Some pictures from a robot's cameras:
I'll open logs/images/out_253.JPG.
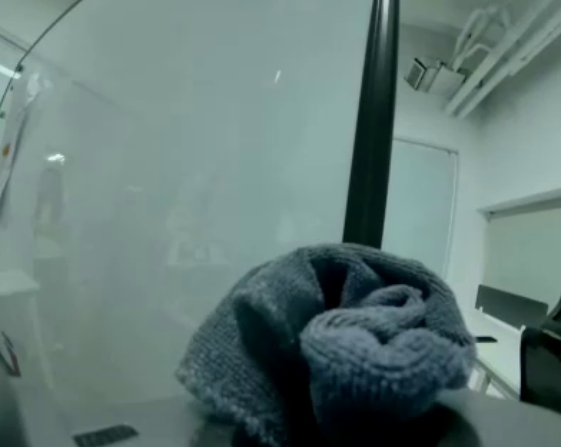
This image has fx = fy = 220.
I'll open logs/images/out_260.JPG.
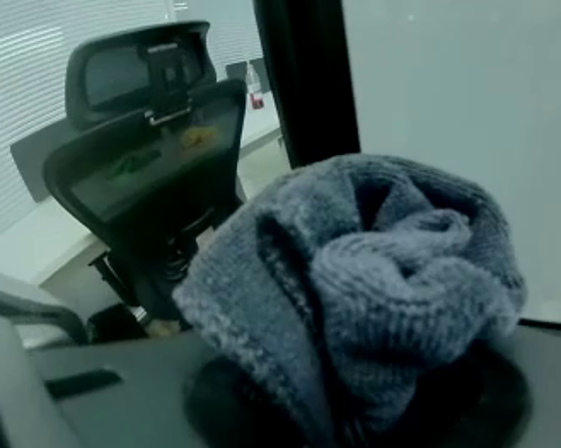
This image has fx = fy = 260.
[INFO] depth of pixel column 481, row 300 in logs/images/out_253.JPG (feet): 4.3
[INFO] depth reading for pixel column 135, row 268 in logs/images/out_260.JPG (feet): 2.4
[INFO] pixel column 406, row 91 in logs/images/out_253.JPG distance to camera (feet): 6.6
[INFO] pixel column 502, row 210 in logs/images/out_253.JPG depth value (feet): 4.4
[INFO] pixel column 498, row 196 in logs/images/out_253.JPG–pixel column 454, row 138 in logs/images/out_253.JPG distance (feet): 2.6
